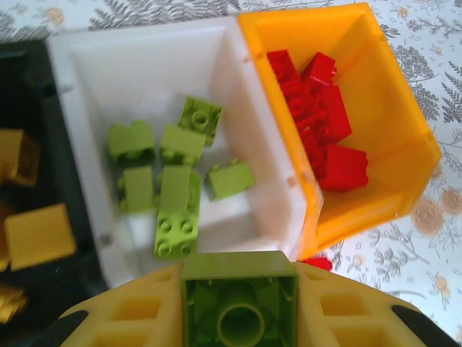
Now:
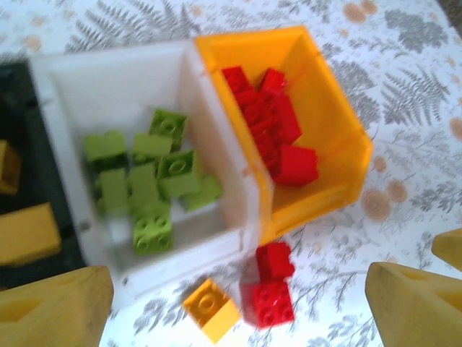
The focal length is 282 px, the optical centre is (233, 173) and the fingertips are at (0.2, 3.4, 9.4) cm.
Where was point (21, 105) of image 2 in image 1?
[38, 88]
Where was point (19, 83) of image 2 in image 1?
[36, 63]
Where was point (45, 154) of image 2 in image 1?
[62, 151]
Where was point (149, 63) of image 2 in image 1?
[183, 45]
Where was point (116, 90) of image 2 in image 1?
[144, 74]
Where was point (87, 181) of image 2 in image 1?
[109, 178]
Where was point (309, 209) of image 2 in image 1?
[356, 221]
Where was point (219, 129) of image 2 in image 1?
[261, 126]
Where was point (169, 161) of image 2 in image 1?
[199, 160]
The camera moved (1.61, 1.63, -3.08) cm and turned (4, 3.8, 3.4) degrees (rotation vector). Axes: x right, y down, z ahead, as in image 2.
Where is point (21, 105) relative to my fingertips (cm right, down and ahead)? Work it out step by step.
Match in image 1: (38, 88)
Lens distortion: small
Corrected for the turn = (38, 88) rotated by (-4, -3.8, -3.4) degrees = (8, 118)
Shift in x = 8 - 21 = -13 px
Pixels from centre = 8 - 233 = -225 px
Depth = (focal length × move right - pixels from centre × move ahead) / shift = (282 × 1.61 - (-225) × (-3.08)) / (-13) = (454.02 - 693) / (-13) = -238.98 / (-13) = 18.4 cm
Right of the camera ≈ -14.0 cm
Down from the camera ≈ -4.5 cm
Offset = (right, down, depth) - fingertips = (-14.0, -4.5, 18.4) - (0.2, 3.4, 9.4) = (-14.2, -7.9, 9.0) cm
Is that point where the fingertips would close? no
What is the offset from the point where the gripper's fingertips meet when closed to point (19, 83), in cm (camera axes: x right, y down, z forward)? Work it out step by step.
Match in image 1: (36, 63)
Lens distortion: small
Corrected for the turn = (36, 63) rotated by (-4, -3.8, -3.4) degrees = (6, 93)
Shift in x = 6 - 19 = -13 px
Pixels from centre = 6 - 233 = -227 px
Depth = (focal length × move right - pixels from centre × move ahead) / shift = (282 × 1.61 - (-227) × (-3.08)) / (-13) = (454.02 - 699.16) / (-13) = -245.14 / (-13) = 18.9 cm
Right of the camera ≈ -14.6 cm
Down from the camera ≈ -6.1 cm
Offset = (right, down, depth) - fingertips = (-14.6, -6.1, 18.9) - (0.2, 3.4, 9.4) = (-14.8, -9.5, 9.5) cm
Is that point where the fingertips would close? no
